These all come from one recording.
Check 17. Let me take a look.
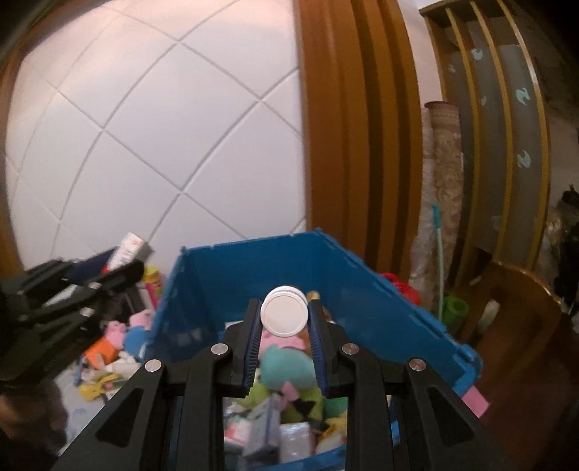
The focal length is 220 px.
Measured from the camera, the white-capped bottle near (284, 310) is 10.8 cm away.
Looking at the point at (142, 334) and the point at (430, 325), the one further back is the point at (142, 334).
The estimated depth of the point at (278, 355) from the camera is 37.7 cm.
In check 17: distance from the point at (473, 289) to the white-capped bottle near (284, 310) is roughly 152.6 cm
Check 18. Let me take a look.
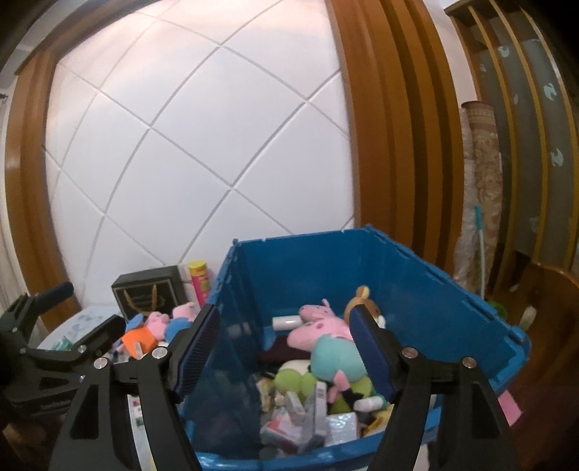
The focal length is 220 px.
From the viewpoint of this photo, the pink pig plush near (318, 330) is 43.5 cm away.
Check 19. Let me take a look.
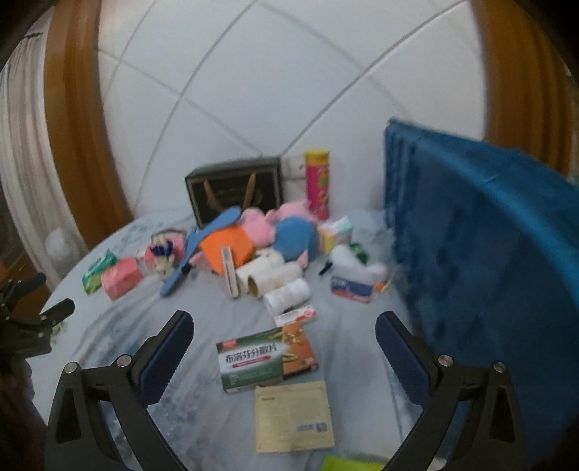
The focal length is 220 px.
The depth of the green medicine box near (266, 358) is 30.1 cm.
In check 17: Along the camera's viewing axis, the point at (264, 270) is 66.6 cm out.
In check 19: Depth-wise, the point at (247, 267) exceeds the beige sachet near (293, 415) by 20.1 cm.
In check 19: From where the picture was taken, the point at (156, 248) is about 45.5 cm away.
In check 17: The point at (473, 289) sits 102.4 cm from the camera.
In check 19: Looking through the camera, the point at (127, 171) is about 77.8 cm away.
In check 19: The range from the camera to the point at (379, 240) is 54.5 cm.
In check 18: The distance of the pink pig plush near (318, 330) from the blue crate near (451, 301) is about 26.7 cm.
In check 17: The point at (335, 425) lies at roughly 29.3 cm from the camera.
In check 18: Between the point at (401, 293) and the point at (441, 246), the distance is 51.0 cm.
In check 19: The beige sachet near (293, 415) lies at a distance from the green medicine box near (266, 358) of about 9.7 cm.
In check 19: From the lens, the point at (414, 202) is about 26.7 cm away.
